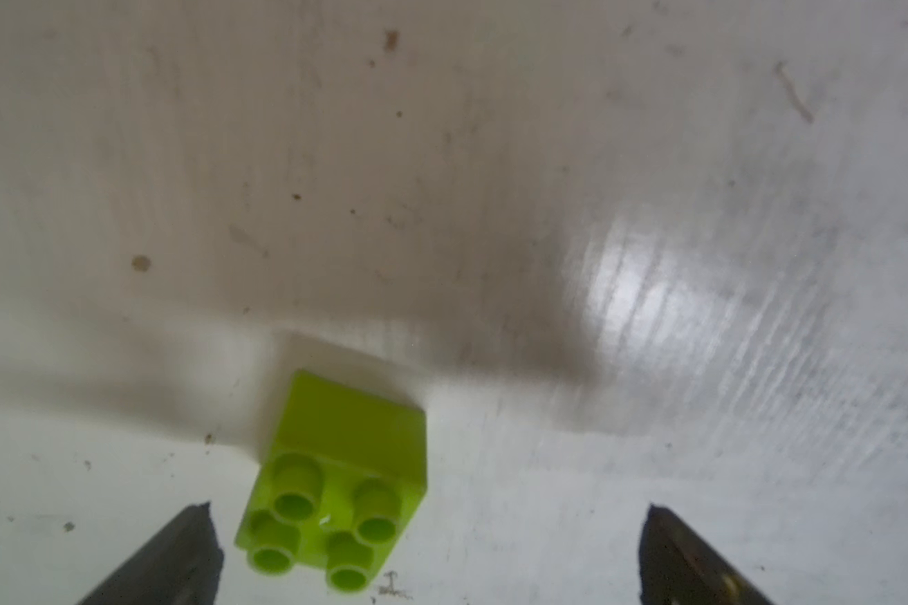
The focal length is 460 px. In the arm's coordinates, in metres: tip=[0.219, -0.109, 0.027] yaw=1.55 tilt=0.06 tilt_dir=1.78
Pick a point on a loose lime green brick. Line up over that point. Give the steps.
Loose lime green brick: pixel (340, 494)
Where the gripper would land: (422, 454)
Error right in the picture ≈ -0.016 m
Error up in the picture ≈ 0.012 m (measured parallel to the ground, though from here the point appears below the landing spot)
Picture right, in the arm's axes = (cos(yaw), sin(yaw)) = (cos(1.55), sin(1.55)) = (0.021, 1.000)
Picture up, in the arm's axes = (-sin(yaw), cos(yaw)) = (-1.000, 0.021)
Move = error right × picture right + error up × picture up = -0.016 × (0.021, 1.000) + 0.012 × (-1.000, 0.021) = (-0.012, -0.016) m
New position = tip + move = (0.219, -0.109) + (-0.012, -0.016) = (0.207, -0.125) m
Length of the move = √((-0.012)² + (-0.016)²) = 0.02000 m
Lined up before the move (within 0.02 m)? 0.02000 ≥ 0.02, so no
